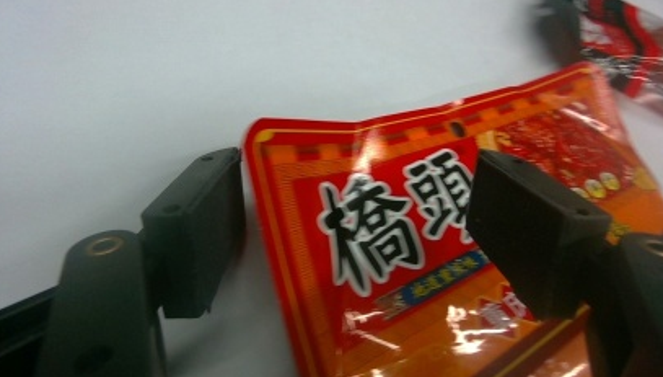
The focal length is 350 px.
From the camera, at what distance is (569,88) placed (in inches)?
6.51

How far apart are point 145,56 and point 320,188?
0.245 ft

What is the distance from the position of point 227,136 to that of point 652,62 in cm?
22.6

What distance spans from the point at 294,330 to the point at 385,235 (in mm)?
39

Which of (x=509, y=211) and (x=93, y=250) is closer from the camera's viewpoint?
(x=93, y=250)

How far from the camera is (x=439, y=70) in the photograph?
0.525 feet

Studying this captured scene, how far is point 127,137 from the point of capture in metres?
0.10

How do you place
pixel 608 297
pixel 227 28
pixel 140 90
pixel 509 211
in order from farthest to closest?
pixel 227 28, pixel 140 90, pixel 509 211, pixel 608 297

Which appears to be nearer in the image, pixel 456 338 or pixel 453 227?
pixel 456 338

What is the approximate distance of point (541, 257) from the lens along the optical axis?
0.249 ft

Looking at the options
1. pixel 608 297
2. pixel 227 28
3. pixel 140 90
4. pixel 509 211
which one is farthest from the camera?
pixel 227 28

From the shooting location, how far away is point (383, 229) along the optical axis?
106mm

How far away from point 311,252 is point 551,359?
72 millimetres

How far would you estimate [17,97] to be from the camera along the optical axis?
0.10 m

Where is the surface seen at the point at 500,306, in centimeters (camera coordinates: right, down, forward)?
(5.0, 3.4, 10.2)

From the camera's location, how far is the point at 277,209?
8.9cm

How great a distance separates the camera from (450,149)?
0.431ft

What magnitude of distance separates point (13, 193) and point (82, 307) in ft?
0.18

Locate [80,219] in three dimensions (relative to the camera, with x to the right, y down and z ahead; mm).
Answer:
(-63, 8, 89)

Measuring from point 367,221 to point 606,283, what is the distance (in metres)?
0.06

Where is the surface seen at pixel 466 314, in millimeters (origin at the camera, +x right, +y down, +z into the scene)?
(38, 36, 99)

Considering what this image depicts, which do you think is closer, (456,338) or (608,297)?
(608,297)

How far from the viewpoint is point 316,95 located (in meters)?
0.13
